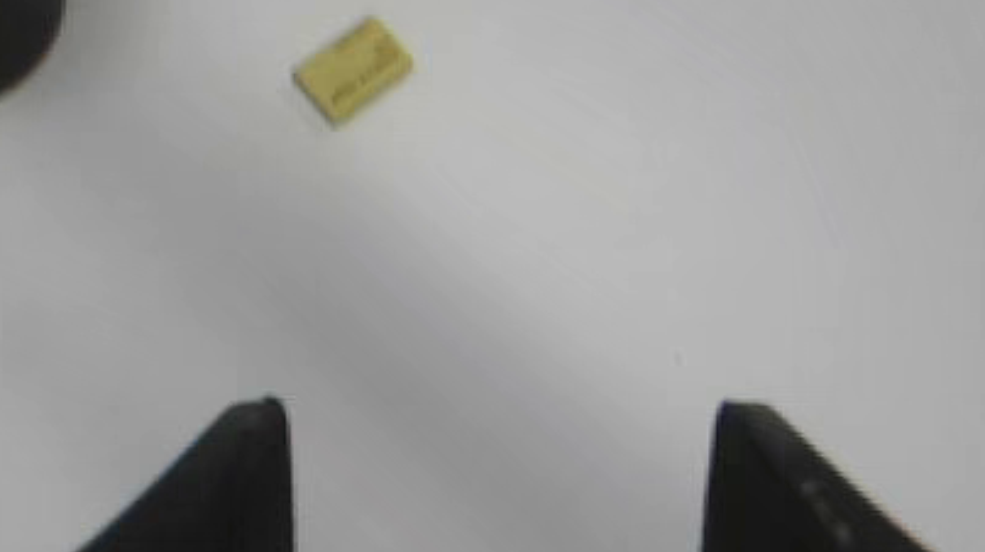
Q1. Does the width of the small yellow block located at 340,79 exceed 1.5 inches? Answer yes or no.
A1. no

